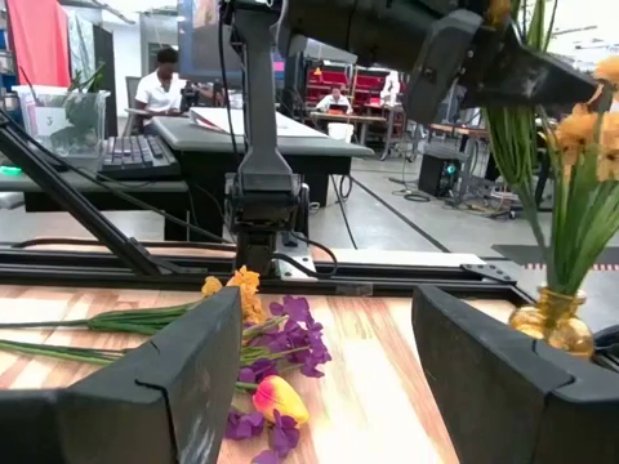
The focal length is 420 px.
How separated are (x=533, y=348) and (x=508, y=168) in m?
0.261

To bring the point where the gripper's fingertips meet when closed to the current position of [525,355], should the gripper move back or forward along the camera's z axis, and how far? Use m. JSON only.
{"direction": "back", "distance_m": 0.041}

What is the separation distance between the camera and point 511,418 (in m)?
0.067

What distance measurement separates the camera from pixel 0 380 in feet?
1.136

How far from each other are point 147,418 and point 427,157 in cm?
536.5

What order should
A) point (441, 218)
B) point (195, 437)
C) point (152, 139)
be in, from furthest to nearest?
point (441, 218) → point (152, 139) → point (195, 437)

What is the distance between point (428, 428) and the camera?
355mm

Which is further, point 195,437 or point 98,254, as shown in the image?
point 98,254

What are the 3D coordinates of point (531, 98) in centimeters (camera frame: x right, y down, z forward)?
(14.3, -8.6, 27.4)

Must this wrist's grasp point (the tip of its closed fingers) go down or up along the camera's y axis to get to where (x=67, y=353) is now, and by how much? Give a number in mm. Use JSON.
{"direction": "down", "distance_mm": 98}

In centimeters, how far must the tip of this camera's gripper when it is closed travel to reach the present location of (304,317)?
31.7

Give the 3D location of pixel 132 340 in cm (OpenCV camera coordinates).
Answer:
(-18.5, 11.4, 42.3)

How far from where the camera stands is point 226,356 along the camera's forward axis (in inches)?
3.37

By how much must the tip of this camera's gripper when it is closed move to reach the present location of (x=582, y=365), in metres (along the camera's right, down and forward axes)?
(0.037, 0.002, -0.043)

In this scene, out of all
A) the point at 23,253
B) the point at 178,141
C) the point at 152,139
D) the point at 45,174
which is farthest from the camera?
the point at 152,139

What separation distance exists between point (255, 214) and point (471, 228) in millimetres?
3794

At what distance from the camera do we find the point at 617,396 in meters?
0.056

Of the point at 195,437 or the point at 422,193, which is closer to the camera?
the point at 195,437

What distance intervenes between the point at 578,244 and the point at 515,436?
303 mm

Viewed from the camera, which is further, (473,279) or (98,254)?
(473,279)

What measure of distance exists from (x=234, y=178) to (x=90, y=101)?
59.8 cm

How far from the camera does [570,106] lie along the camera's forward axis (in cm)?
28.8

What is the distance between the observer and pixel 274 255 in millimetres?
568

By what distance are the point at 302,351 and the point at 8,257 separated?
42.7 centimetres

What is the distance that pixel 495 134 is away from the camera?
0.299 meters

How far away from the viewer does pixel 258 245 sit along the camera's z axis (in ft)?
1.786

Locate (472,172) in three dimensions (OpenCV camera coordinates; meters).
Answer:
(1.908, -0.705, 4.981)
